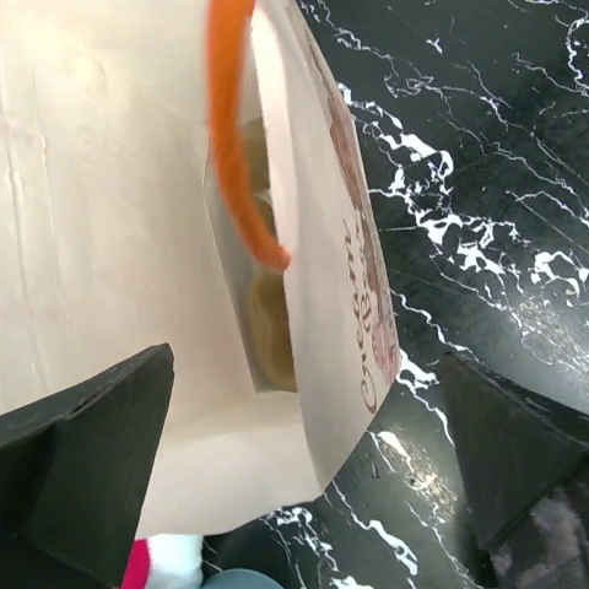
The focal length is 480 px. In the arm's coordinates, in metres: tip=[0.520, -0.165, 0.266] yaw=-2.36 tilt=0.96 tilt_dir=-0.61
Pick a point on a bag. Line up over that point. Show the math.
Bag: at (68, 230)
Spot straight below the gripper: (307, 360)
Gap right in the picture ≈ -0.123 m
Gap up in the picture ≈ 0.054 m
Picture right, in the arm's axes = (cos(yaw), sin(yaw)) = (cos(-2.36), sin(-2.36)) = (-0.710, -0.704)
Picture up, in the arm's axes = (-sin(yaw), cos(yaw)) = (0.704, -0.710)
Move = gap right × picture right + gap up × picture up = -0.123 × (-0.710, -0.704) + 0.054 × (0.704, -0.710) = (0.125, 0.048) m
Goal = tip + move = (0.520, -0.165) + (0.125, 0.048) = (0.645, -0.117) m
Distance to move = √(0.125² + 0.048²) = 0.134 m
Lined up before the move (within 0.02 m)? 0.134 ≥ 0.02, so no
